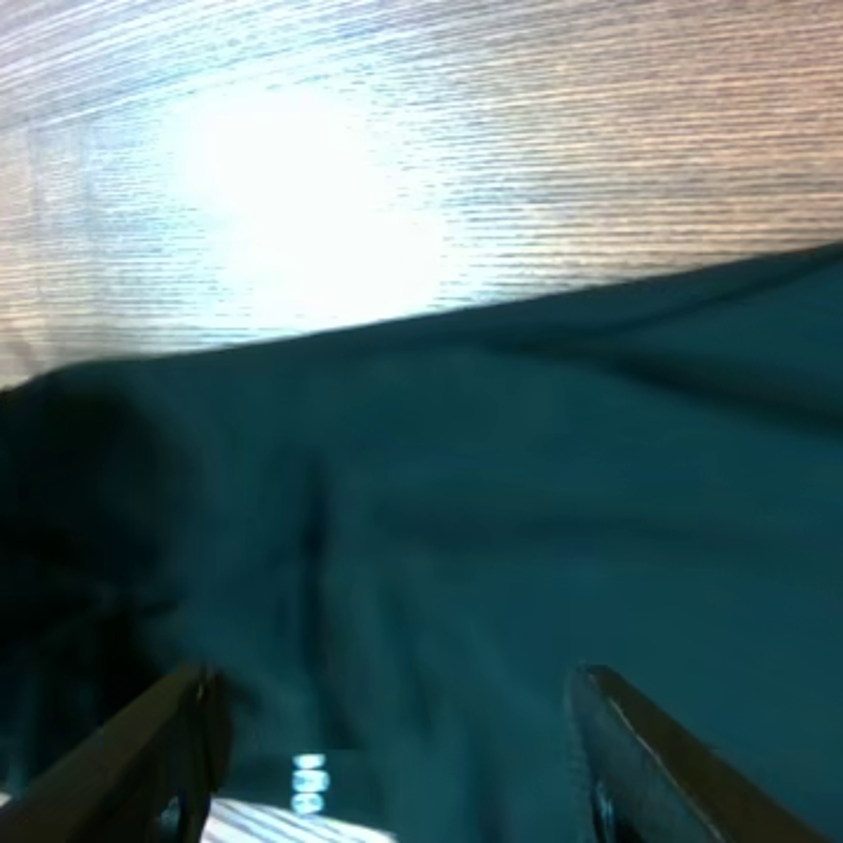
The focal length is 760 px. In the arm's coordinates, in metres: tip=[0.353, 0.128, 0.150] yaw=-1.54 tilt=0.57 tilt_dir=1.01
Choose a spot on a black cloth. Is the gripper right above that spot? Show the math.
Black cloth: pixel (645, 478)
Spot straight below the gripper: (638, 479)
Gap right in the image: about 0.002 m
Gap up in the image: about 0.000 m
Image right, in the arm's axes = (cos(yaw), sin(yaw)) = (cos(-1.54), sin(-1.54)) = (0.031, -1.000)
Image up, in the arm's axes = (-sin(yaw), cos(yaw)) = (1.000, 0.031)
Move = gap right * image right + gap up * image up = 0.002 * (0.031, -1.000) + 0.000 * (1.000, 0.031) = (0.000, -0.002) m
Target = tip + move = (0.353, 0.128) + (0.000, -0.002) = (0.353, 0.126) m
Length of the move = sqrt(0.000^2 + (-0.002)^2) = 0.002 m
Lined up (within 0.02 m)? 0.002 < 0.02, so yes
